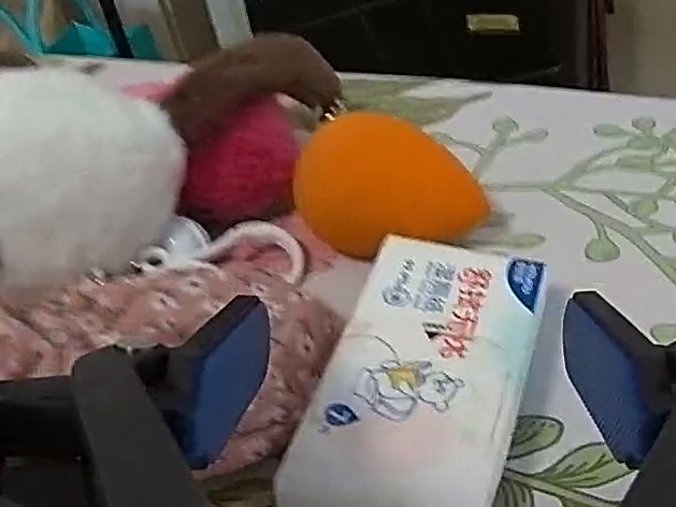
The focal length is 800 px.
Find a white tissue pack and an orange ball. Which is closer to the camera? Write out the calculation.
White tissue pack: pixel (403, 439), depth ~ 15.4 cm
Orange ball: pixel (368, 177), depth ~ 21.5 cm
Depths: 15.4 < 21.5
Answer: white tissue pack
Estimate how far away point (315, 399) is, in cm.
16.3
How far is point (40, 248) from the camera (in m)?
0.190
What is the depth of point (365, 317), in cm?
18.1
